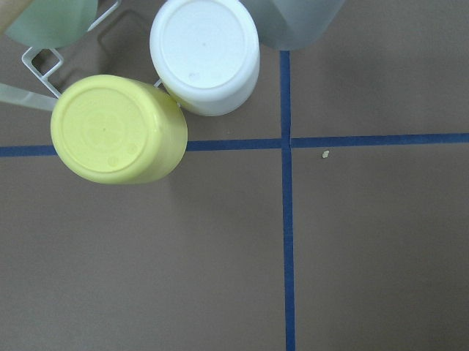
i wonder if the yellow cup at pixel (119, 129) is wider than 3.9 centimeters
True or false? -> true
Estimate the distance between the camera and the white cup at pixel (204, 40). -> It's about 17.7 centimeters away.
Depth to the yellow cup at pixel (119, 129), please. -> 17.8 centimeters, roughly.
